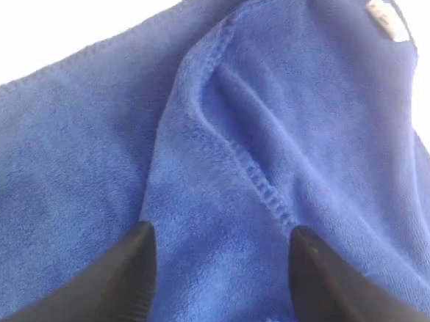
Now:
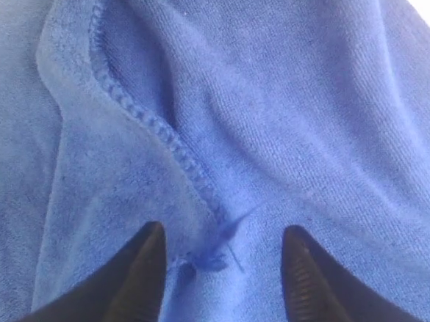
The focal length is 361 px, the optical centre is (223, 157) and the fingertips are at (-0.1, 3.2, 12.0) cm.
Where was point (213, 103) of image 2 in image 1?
[302, 187]
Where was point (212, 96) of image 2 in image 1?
[303, 182]
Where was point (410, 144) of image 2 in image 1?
[424, 233]
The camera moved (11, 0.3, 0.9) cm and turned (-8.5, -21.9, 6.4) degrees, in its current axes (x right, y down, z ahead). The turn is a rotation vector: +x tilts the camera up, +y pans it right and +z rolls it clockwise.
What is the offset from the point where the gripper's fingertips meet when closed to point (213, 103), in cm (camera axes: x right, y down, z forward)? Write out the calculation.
In image 1: (302, 187)
Lens distortion: small
With the camera's turn undone = (302, 187) rotated by (8.5, 21.9, -6.4) degrees = (469, 114)
Disparity in x = 469 - 213 = 256 px
Pixels from centre = 469 - 223 = 246 px
Depth = (focal length × move right - pixels from centre × move ahead) / disparity = (361 × 11 - 246 × 0.9) / 256 = (3971 - 221.4) / 256 = 3749.6 / 256 = 14.6 cm
Right of the camera = (x - centre x) × depth / focal length = (213 - 223) × 14.6 / 361 = -0.4 cm
Down from the camera = (y - centre y) × depth / focal length = (103 - 157) × 14.6 / 361 = -2.2 cm
Offset = (right, down, depth) - fingertips = (-0.4, -2.2, 14.6) - (-0.1, 3.2, 12.0) = (-0.3, -5.4, 2.6) cm
Would closing now pinch that exact spot? no
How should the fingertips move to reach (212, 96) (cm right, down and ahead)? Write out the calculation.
In image 1: (303, 182)
Lens distortion: small
With the camera's turn undone = (303, 182) rotated by (8.5, 21.9, -6.4) degrees = (470, 108)
Disparity in x = 470 - 212 = 258 px
Pixels from centre = 470 - 223 = 247 px
Depth = (focal length × move right - pixels from centre × move ahead) / disparity = (361 × 11 - 247 × 0.9) / 258 = (3971 - 222.3) / 258 = 3748.7 / 258 = 14.5 cm
Right of the camera = (x - centre x) × depth / focal length = (212 - 223) × 14.5 / 361 = -0.4 cm
Down from the camera = (y - centre y) × depth / focal length = (96 - 157) × 14.5 / 361 = -2.5 cm
Offset = (right, down, depth) - fingertips = (-0.4, -2.5, 14.5) - (-0.1, 3.2, 12.0) = (-0.3, -5.7, 2.5) cm
Would closing now pinch that exact spot? no
